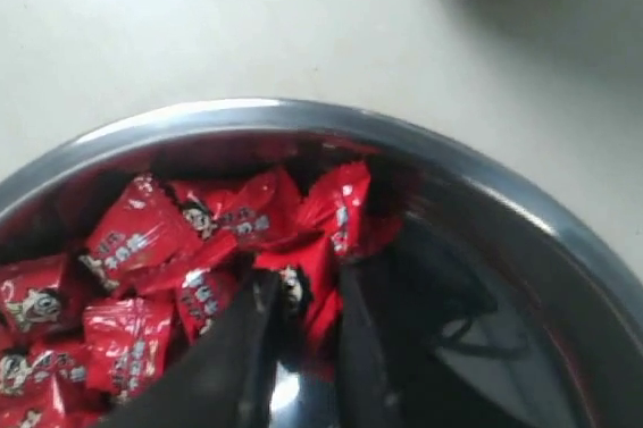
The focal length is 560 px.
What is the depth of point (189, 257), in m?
0.16
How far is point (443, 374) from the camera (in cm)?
7.8
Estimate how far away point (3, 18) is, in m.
0.19
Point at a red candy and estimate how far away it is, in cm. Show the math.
Position in the image: (127, 333)
Edge pixels: (91, 350), (166, 350)
Apparent span = 166 - 91 = 75 px
Real span ~ 2.3 cm
Depth = focal length * real span / apparent span = 560 * 2.3 / 75 = 17.2 cm
